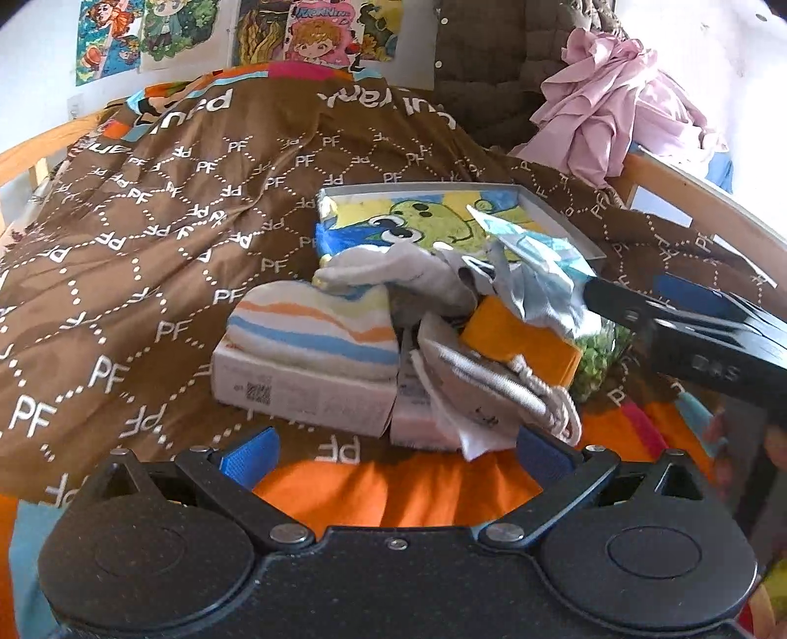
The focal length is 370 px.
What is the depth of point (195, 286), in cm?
33.4
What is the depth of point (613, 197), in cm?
52.0
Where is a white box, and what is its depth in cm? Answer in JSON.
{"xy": [244, 380], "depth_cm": 23.2}
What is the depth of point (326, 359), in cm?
22.9
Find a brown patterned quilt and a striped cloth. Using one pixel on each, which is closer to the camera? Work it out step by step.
Brown patterned quilt: at (190, 207), depth ≈ 43.5 cm
Striped cloth: at (285, 322), depth ≈ 23.7 cm
Comparison: 23.7 < 43.5
Answer: striped cloth
